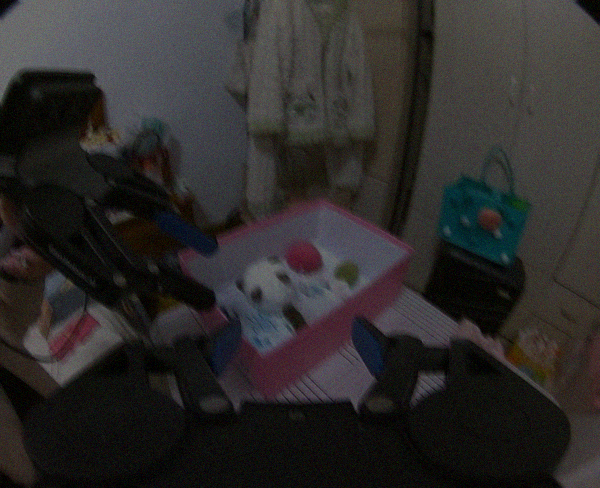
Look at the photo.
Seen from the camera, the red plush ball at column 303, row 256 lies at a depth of 49.5 cm.
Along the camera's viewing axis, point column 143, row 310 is 94.9 cm out.
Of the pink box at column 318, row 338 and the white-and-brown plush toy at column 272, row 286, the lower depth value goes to the pink box.
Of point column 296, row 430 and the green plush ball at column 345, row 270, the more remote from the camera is the green plush ball at column 345, row 270.
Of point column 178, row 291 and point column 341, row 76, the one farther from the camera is point column 341, row 76.
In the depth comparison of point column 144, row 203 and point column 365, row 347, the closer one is point column 365, row 347.
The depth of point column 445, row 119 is 82.4 cm.
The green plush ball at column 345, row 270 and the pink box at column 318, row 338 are 18.8 cm apart.
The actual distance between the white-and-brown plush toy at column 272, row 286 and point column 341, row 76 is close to 97.7 cm.
